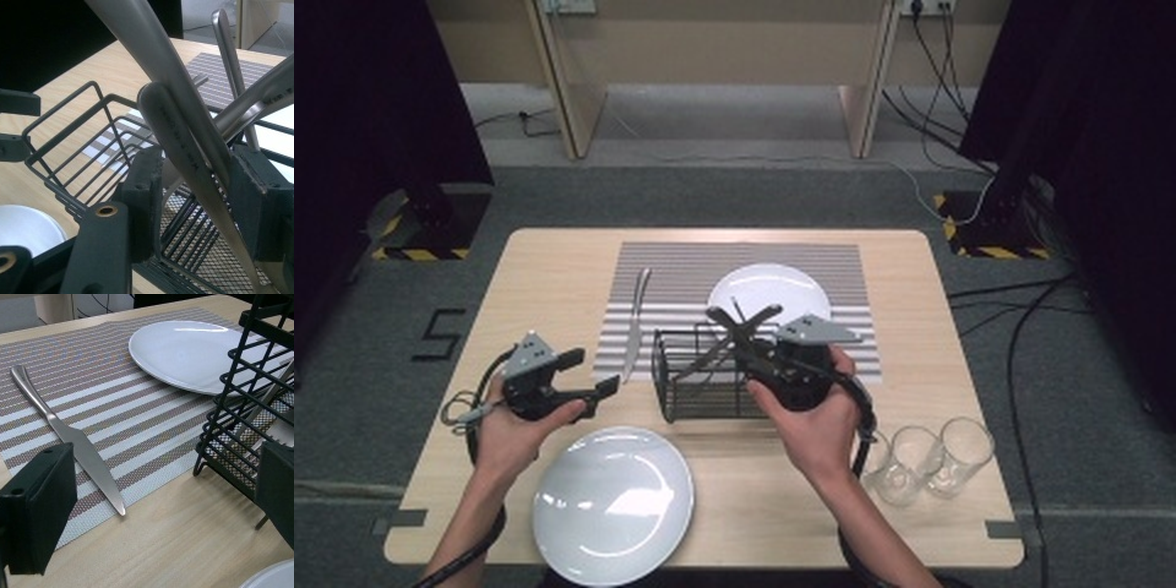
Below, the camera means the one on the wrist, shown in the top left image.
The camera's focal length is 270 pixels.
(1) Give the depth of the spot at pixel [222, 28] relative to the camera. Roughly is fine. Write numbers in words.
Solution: One hundred five millimetres.
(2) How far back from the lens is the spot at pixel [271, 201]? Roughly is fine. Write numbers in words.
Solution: Sixty-seven millimetres.
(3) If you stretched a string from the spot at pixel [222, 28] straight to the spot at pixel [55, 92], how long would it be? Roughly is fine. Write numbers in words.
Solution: Four hundred fifty millimetres.
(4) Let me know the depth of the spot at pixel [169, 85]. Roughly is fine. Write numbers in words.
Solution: Ninety-four millimetres.
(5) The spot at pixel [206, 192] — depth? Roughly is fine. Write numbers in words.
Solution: Ninety-two millimetres.
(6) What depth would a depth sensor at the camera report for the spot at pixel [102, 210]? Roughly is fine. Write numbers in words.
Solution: Seventy millimetres.
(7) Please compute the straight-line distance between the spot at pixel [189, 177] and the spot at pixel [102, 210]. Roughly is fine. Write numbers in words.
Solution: Forty-six millimetres.
